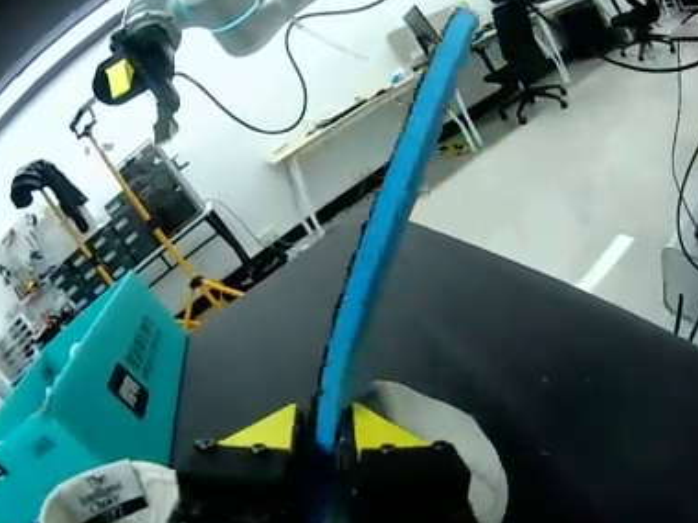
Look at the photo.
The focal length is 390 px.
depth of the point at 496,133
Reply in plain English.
About 2.92 metres.

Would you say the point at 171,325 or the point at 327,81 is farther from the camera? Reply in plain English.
The point at 327,81 is further.

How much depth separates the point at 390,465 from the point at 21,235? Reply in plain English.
2.39 metres more distance.

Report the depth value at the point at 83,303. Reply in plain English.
Roughly 2.43 metres.

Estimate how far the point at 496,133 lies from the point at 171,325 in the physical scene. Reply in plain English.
I get 3.02 metres.

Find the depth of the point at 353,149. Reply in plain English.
About 3.21 metres from the camera.

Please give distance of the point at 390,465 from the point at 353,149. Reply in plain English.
That's roughly 3.29 metres.

